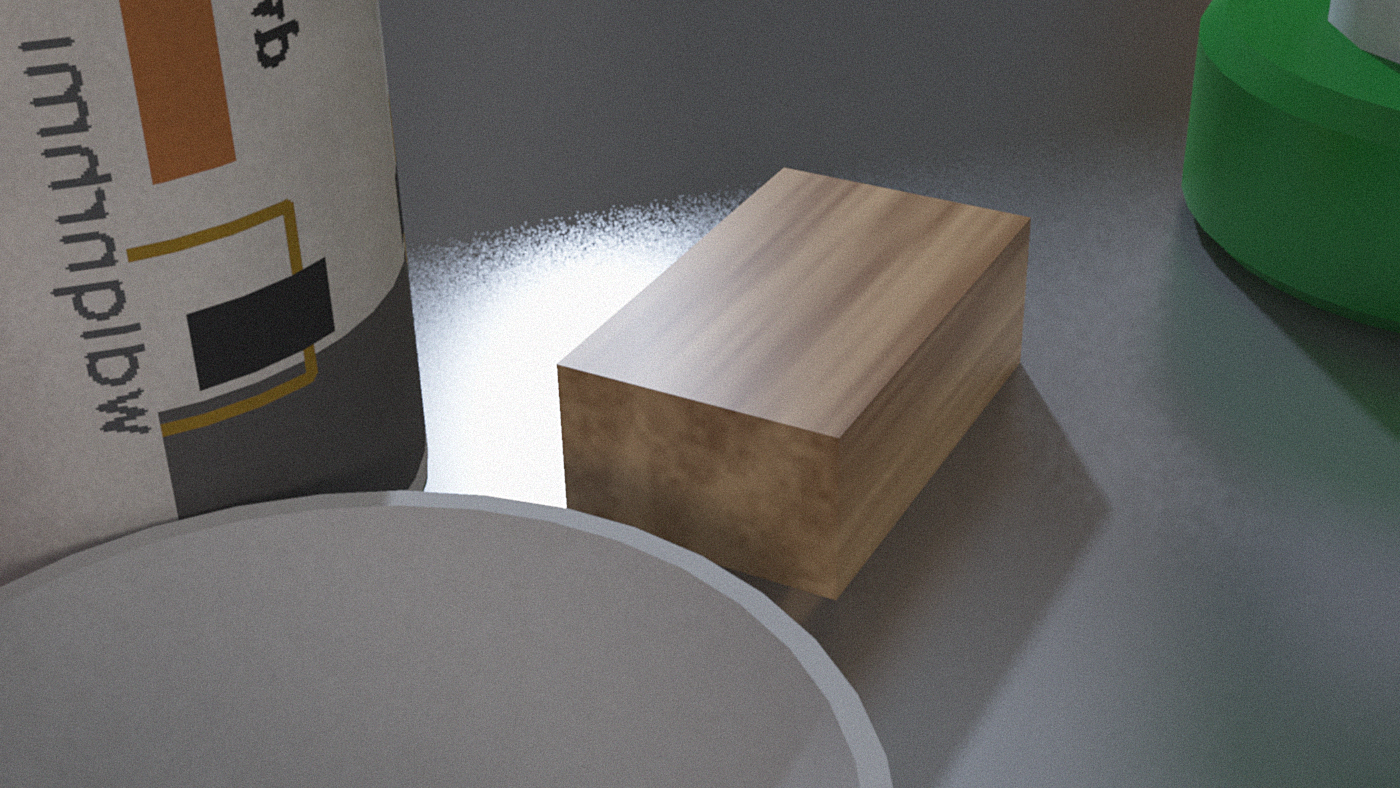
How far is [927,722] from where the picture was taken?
0.22 metres

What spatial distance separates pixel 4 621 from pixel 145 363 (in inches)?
1.21

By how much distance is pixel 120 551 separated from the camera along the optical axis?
0.21 meters

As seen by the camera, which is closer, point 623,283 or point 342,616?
point 342,616

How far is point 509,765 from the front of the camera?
210 mm

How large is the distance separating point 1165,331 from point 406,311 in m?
0.12

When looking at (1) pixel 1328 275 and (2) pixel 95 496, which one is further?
(1) pixel 1328 275

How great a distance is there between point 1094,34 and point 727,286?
0.17 meters

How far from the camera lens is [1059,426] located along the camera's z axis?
10.84 inches

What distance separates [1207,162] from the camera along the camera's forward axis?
31.4 cm

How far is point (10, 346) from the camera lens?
0.674 ft

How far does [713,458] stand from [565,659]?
38mm

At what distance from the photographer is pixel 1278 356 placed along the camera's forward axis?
29.0cm

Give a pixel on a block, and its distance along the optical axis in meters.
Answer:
(796, 376), 0.242 meters

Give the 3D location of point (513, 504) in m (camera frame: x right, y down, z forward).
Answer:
(-0.021, 0.012, 0.220)

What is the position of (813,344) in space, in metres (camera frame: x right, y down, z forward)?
(0.014, -0.006, 0.249)

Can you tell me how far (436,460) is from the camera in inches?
10.68
